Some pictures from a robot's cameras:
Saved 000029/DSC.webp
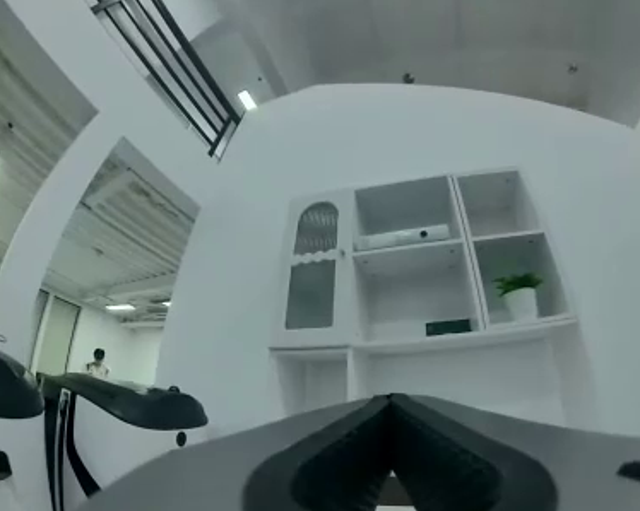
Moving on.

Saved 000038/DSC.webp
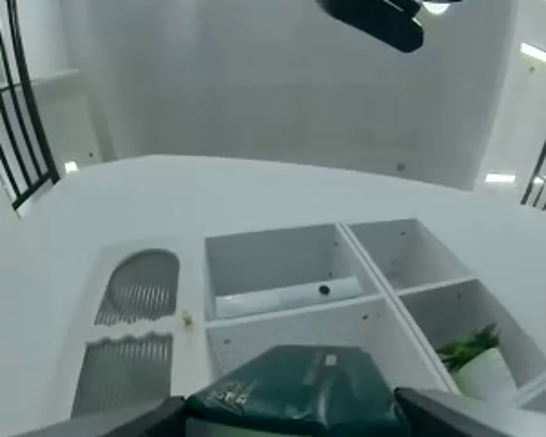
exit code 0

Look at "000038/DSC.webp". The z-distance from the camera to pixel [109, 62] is 9.4 ft.
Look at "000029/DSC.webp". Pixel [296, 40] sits 10.1 ft from the camera.
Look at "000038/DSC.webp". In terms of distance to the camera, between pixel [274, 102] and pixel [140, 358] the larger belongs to pixel [274, 102].
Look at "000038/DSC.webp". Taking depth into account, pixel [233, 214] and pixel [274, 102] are 8.4 ft apart.
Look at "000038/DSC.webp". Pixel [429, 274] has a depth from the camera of 2.5 ft.
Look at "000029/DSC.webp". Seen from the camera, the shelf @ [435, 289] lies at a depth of 3.1 ft.
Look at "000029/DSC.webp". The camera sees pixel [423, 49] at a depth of 9.3 ft.
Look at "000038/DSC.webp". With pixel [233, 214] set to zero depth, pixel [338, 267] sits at -1.8 ft.
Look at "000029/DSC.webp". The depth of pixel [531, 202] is 2.3 ft.
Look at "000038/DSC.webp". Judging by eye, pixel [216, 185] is 5.5 ft from the camera.
